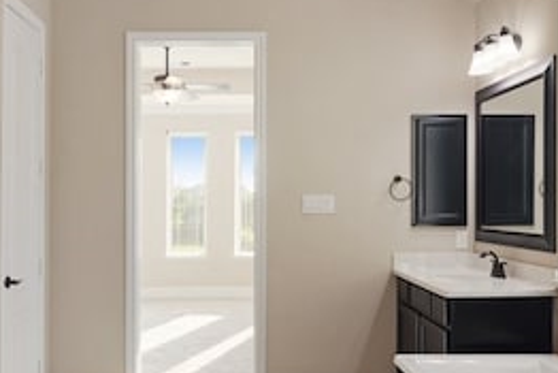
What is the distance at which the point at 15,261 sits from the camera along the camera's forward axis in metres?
3.64

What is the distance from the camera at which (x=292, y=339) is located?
14.5 feet

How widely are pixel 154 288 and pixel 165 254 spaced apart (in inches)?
19.2

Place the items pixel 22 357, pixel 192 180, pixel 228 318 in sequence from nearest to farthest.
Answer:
1. pixel 22 357
2. pixel 228 318
3. pixel 192 180

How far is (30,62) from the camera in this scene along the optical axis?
3.90m

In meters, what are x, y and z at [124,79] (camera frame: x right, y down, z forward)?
(-0.99, -0.68, 4.37)

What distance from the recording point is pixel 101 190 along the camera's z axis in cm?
435

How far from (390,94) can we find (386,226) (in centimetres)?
84

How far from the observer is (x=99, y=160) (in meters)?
4.35

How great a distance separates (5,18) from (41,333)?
1.86 m

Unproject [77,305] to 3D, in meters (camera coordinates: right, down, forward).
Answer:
(-1.29, 0.76, 4.32)

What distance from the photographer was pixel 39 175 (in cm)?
406

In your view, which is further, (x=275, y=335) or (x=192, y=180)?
(x=192, y=180)

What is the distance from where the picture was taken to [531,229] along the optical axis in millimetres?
3680

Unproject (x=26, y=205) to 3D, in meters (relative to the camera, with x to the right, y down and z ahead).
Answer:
(-1.43, 0.11, 3.83)

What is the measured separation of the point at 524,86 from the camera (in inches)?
147

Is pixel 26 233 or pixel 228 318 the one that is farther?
pixel 228 318

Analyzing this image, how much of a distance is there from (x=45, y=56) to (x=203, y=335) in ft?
11.4

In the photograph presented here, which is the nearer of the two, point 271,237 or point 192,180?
point 271,237

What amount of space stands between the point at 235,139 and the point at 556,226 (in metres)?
6.54

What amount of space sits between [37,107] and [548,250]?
291 cm

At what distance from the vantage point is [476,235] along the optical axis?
14.5 feet

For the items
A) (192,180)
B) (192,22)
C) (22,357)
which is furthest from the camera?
(192,180)
